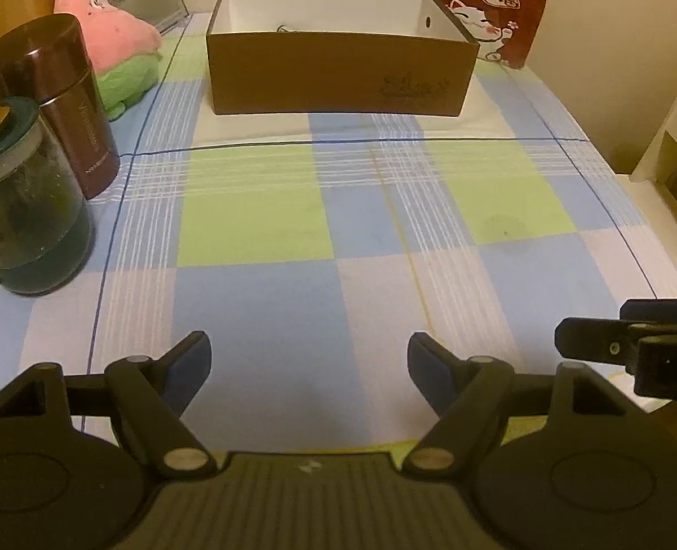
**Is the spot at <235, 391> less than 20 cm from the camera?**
no

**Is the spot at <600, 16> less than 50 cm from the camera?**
no

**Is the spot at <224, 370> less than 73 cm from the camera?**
yes

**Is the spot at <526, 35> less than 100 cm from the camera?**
yes

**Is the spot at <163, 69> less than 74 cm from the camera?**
yes

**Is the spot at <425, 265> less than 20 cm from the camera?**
no

